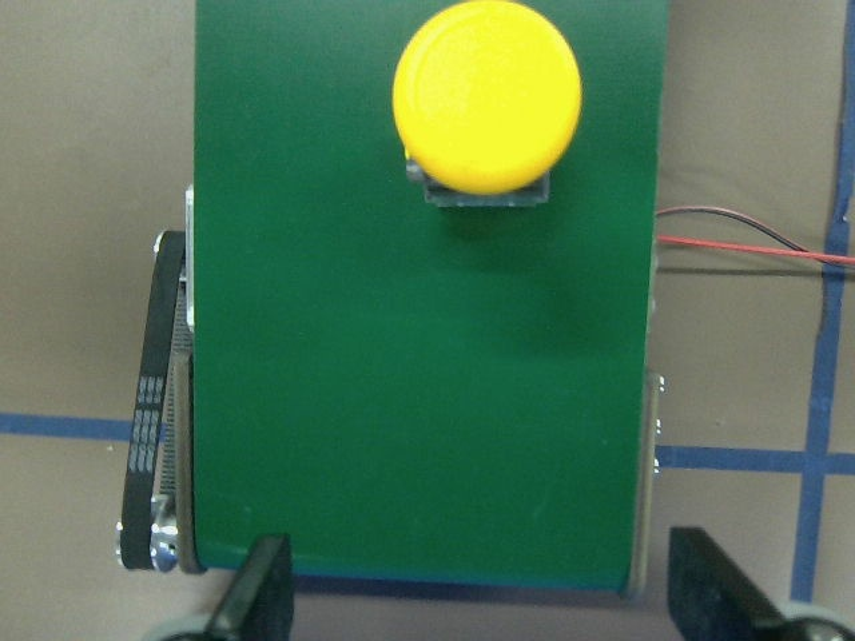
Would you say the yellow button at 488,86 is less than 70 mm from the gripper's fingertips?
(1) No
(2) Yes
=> 1
